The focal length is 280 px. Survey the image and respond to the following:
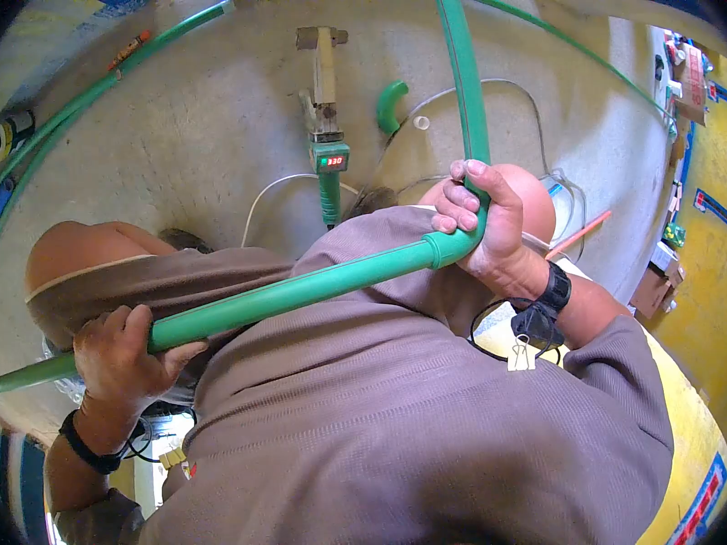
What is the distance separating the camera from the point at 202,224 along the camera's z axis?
48.1 centimetres

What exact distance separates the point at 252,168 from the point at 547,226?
486 millimetres

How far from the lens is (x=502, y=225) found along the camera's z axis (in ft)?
0.746

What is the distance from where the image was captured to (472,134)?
0.219 metres

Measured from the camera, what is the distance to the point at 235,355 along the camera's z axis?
24.9cm

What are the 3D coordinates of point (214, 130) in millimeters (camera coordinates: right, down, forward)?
(-262, -249, 395)

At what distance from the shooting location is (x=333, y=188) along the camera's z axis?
0.446 metres

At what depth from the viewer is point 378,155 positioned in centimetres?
53.0

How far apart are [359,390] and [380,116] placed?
0.482 meters

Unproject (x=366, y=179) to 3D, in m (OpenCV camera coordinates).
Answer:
(0.006, -0.192, 0.555)

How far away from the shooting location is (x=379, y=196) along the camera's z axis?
55.6 centimetres

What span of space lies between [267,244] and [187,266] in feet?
1.006

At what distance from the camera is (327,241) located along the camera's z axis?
1.193 ft

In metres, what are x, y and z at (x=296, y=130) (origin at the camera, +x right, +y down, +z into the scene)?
(-0.124, -0.260, 0.457)

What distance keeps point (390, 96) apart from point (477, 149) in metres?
0.317

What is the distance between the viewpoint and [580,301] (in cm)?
24.5

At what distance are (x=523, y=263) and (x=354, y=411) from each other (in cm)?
20.7
